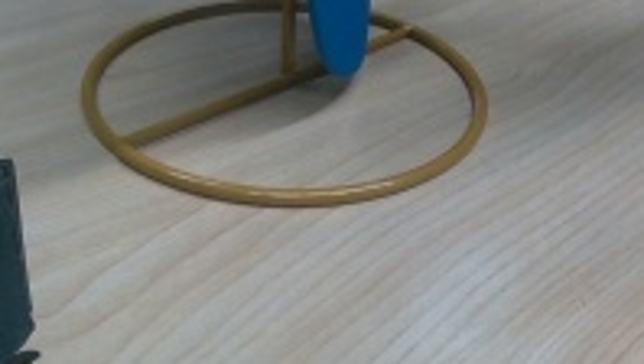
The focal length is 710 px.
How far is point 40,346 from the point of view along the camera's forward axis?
174 millimetres

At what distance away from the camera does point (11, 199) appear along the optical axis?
0.278 feet

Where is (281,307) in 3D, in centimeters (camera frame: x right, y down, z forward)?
(-1.1, 3.3, 19.0)

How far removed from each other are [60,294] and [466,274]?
0.371 feet

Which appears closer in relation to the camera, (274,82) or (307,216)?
(307,216)

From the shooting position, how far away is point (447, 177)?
24.3cm

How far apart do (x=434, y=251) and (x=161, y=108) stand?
12.0 cm

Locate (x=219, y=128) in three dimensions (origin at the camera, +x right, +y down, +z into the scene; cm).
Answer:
(-3.8, -2.0, 25.9)

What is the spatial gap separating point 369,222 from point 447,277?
0.031 meters

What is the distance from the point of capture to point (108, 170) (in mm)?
234

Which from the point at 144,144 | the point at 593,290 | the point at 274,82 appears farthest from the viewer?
the point at 274,82

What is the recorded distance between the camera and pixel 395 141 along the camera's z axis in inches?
10.17

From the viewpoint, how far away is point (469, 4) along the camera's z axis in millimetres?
367

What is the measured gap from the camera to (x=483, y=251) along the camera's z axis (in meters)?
0.213

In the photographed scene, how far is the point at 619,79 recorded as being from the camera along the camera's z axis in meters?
0.309

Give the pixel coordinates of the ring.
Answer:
[281, 196]

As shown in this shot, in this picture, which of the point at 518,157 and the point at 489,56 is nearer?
the point at 518,157

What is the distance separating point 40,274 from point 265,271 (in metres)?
0.062
